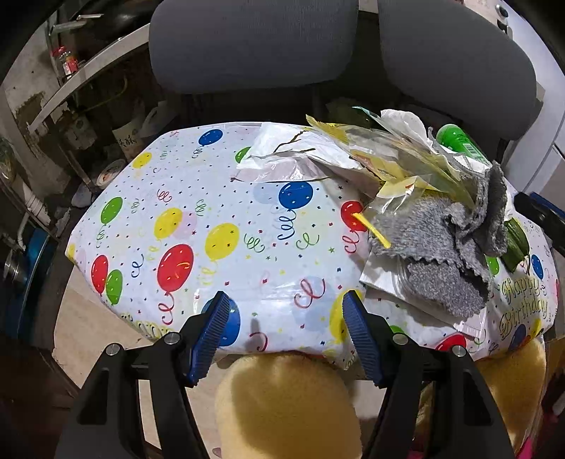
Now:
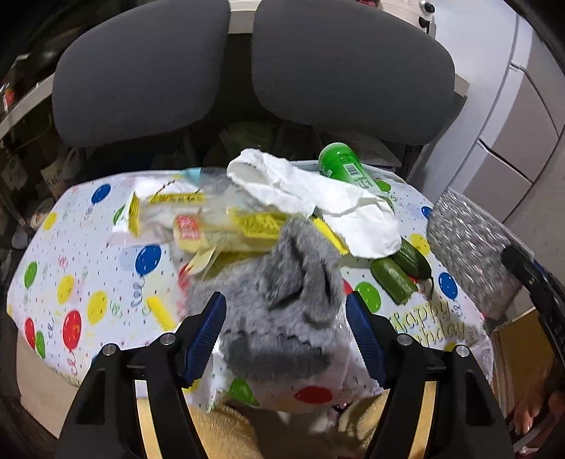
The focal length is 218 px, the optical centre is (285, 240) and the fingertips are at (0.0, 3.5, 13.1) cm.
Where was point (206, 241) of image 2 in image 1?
[399, 172]
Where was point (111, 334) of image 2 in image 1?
[244, 270]
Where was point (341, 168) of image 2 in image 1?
[460, 146]
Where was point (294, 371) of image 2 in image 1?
[463, 308]
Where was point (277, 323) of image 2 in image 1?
[461, 255]
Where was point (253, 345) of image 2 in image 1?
[440, 275]
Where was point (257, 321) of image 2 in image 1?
[447, 251]
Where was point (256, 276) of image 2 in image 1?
[445, 210]
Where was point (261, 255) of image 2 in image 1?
[438, 196]
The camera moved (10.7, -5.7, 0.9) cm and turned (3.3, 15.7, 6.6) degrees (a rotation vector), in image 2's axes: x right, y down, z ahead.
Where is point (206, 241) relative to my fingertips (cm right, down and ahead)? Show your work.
Same point in image 1: (399, 172)
Lens distortion: too large to triangulate
Depth by eye ≈ 17.2 cm
Right of the camera ≈ -6.5 cm
Down from the camera ≈ 0.1 cm
Offset = (right, down, depth) − fingertips = (-6.5, 0.1, 17.2) − (0.0, 3.5, 13.1) = (-6.5, -3.4, 4.1) cm
Between the fingers? no
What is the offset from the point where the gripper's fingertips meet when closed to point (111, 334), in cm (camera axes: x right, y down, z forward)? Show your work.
Same point in image 1: (244, 270)
Lens distortion: too large to triangulate
Depth by eye ≈ 16.2 cm
Right of the camera ≈ -18.8 cm
Down from the camera ≈ 10.0 cm
Offset = (right, down, depth) − fingertips = (-18.8, 10.0, 16.2) − (0.0, 3.5, 13.1) = (-18.8, 6.5, 3.1) cm
Between the fingers? no
